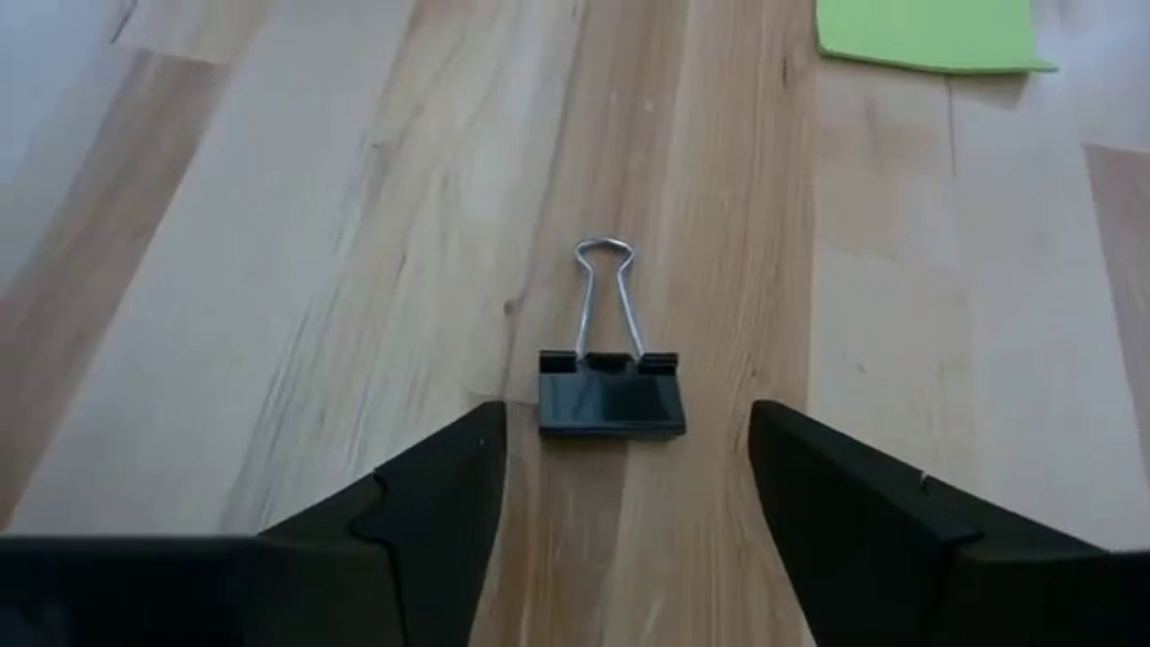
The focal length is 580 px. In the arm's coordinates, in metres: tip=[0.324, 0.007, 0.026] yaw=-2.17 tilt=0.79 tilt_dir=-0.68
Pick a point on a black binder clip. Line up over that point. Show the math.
Black binder clip: pixel (611, 396)
Going straight down, the gripper lands at: (610, 467)
Gap right in the image ≈ 0.000 m
Gap up in the image ≈ 0.014 m
Image right, in the arm's axes = (cos(yaw), sin(yaw)) = (cos(-2.17), sin(-2.17)) = (-0.564, -0.826)
Image up, in the arm's axes = (-sin(yaw), cos(yaw)) = (0.826, -0.564)
Move = gap right * image right + gap up * image up = 0.000 * (-0.564, -0.826) + 0.014 * (0.826, -0.564) = (0.012, -0.008) m
Goal = tip + move = (0.324, 0.007) + (0.012, -0.008) = (0.336, -0.001) m
Length of the move = sqrt(0.012^2 + (-0.008)^2) = 0.014 m
Lined up to begin with (within 0.02 m)? 0.014 < 0.02, so yes
